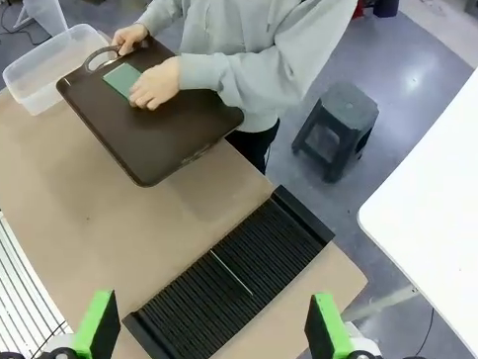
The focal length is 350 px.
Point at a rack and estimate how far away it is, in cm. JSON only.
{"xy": [188, 325], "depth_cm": 72.1}
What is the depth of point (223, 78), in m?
0.69
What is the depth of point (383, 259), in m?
1.70
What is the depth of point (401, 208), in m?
0.86
